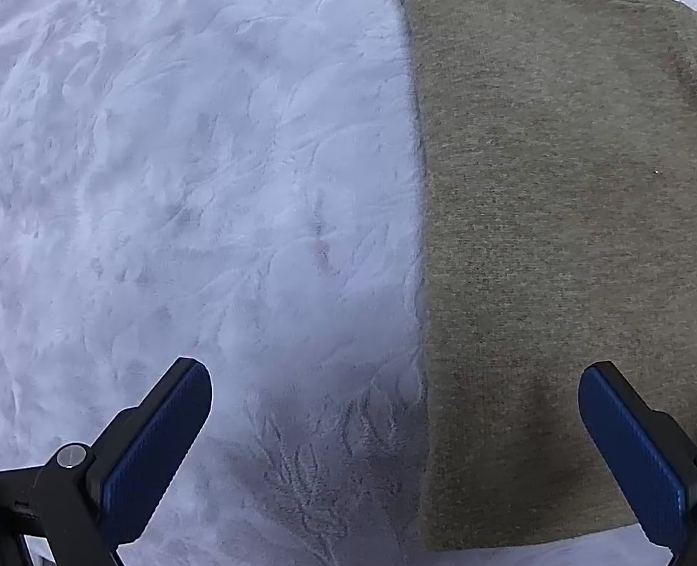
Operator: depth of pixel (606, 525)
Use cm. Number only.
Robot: 14.5
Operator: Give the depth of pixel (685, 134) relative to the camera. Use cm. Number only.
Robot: 14.7
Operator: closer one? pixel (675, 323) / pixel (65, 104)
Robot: pixel (675, 323)
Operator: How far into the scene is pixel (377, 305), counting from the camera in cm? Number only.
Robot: 19.5
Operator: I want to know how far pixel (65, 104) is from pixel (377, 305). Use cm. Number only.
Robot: 23.8
